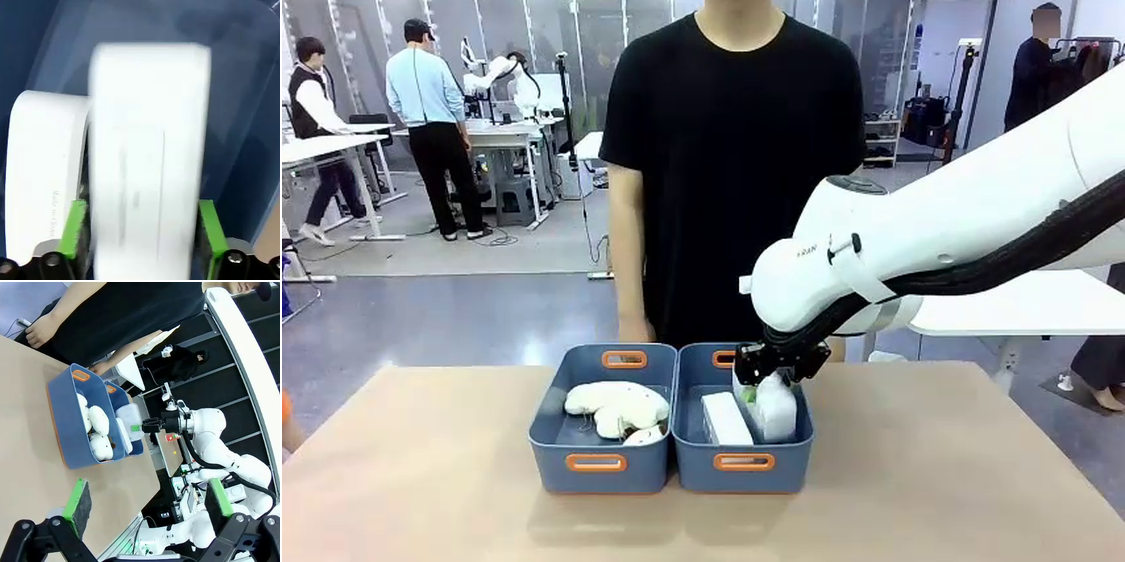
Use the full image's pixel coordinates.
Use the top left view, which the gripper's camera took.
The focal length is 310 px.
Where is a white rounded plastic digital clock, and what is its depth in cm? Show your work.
Pixel: (147, 202)
Edges: (90, 171), (201, 179)
Apparent size = sqrt((201 - 90)^2 + (179 - 171)^2) = 111 px
Actual size ≈ 5.8 cm
Depth = focal length * actual size / apparent size = 310 * 5.8 / 111 = 16.2 cm
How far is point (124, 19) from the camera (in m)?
0.227
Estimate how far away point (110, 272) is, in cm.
15.9
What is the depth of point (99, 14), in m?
0.227
